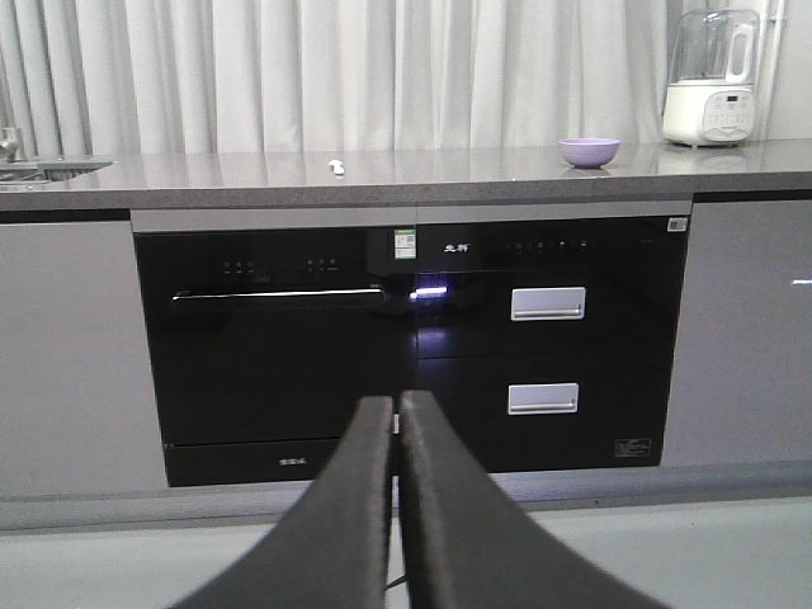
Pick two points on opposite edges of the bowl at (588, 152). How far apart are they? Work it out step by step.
Actual size ≈ 11.5 cm
Opposite edges: (561, 152), (615, 152)
Apparent size = 615 − 561 = 54 px
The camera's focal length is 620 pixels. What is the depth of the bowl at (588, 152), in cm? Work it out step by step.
Depth = focal length × actual size / apparent size = 620 × 11.5 / 54 = 132.0 cm
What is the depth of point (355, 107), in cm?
185.3
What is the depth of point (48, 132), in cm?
185.5
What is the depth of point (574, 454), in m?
1.517
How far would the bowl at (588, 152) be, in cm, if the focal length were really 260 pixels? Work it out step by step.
Depth = focal length × actual size / apparent size = 260 × 11.5 / 54 = 55.4 cm
